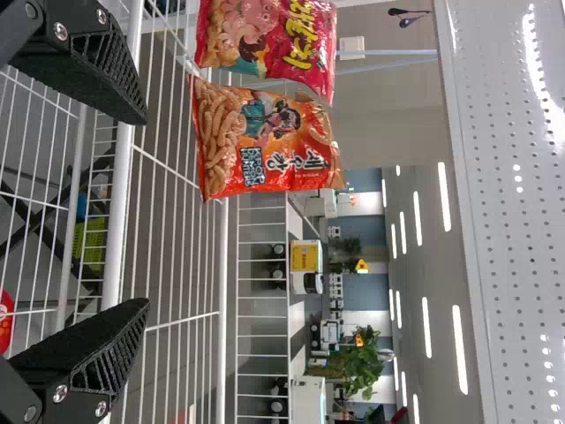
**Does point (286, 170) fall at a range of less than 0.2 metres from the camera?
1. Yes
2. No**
2

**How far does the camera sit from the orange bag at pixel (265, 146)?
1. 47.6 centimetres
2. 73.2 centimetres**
1

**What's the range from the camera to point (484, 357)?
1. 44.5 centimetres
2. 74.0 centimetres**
1

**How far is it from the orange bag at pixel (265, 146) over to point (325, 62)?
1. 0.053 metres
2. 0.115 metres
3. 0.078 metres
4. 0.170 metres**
4

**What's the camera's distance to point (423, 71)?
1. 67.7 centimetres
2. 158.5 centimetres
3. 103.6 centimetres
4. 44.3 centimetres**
2

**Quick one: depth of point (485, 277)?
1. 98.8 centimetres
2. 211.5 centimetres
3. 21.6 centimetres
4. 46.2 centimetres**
4

